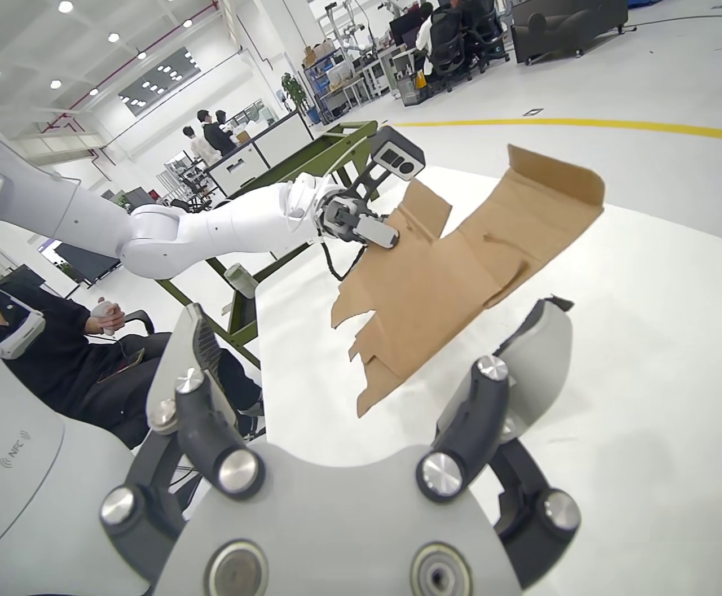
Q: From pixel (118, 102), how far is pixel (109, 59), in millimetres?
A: roughly 718 millimetres
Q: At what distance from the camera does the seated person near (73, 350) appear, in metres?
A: roughly 0.824 metres
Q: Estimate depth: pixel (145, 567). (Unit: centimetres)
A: roughly 5.4 centimetres
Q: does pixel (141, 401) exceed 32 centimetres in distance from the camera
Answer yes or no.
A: yes
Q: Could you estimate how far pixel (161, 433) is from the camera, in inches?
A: roughly 2.9 inches
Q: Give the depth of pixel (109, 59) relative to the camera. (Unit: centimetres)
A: roughly 447.4 centimetres
